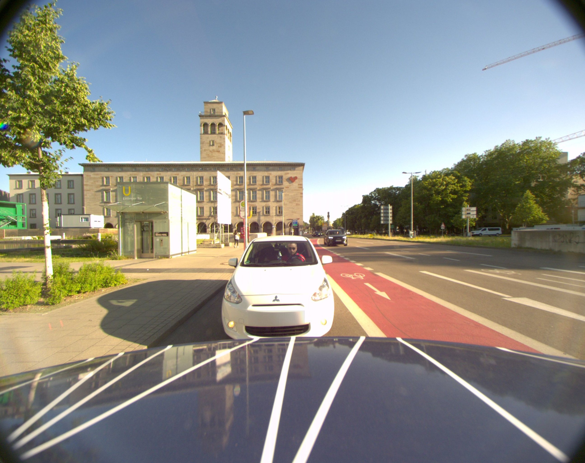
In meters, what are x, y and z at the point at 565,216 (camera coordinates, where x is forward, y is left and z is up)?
(53.49, -70.91, 4.56)

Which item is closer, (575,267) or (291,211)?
(575,267)

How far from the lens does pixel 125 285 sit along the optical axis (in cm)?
624

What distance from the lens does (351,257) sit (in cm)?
1229

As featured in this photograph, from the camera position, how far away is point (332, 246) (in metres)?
21.4

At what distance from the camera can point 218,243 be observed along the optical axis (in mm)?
21005

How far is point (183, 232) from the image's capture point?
12.8 metres

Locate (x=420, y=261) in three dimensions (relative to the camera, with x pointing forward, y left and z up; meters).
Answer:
(10.21, -6.31, -1.37)

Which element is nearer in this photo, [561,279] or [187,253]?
[561,279]

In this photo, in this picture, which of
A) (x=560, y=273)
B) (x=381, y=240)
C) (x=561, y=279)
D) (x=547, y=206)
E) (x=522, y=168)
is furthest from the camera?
(x=522, y=168)

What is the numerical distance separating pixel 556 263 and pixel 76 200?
8859 cm

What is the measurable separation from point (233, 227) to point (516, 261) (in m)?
53.5

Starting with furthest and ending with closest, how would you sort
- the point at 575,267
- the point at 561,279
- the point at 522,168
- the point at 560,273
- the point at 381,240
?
the point at 522,168, the point at 381,240, the point at 575,267, the point at 560,273, the point at 561,279

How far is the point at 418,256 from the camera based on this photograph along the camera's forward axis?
11.9 m

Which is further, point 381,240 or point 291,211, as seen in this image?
point 291,211

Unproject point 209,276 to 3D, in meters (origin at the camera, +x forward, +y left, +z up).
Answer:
(7.39, 3.04, -1.53)

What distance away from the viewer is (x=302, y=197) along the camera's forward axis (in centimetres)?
5606

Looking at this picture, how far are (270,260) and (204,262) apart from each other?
7.28 metres

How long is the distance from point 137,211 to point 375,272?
39.6ft

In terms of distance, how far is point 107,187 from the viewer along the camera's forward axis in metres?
55.1

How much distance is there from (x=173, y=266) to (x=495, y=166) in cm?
7878

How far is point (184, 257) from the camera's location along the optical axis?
12.8 meters

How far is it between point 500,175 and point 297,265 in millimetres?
75232
